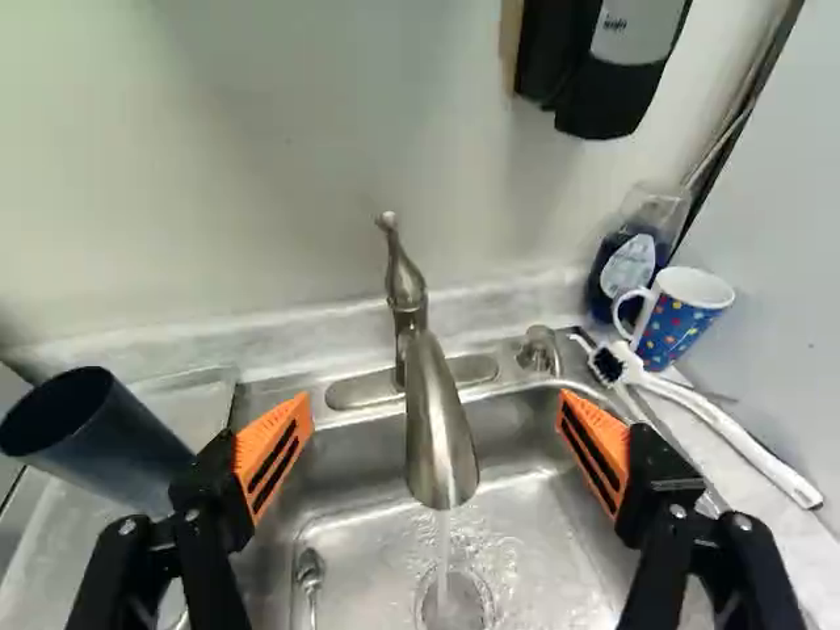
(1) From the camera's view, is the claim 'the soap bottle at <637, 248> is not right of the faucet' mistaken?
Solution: yes
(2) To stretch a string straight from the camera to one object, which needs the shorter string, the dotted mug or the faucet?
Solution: the faucet
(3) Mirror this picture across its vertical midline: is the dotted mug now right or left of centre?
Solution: left
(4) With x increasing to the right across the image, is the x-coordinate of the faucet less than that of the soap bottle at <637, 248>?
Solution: yes
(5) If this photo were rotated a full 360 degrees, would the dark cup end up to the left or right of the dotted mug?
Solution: left
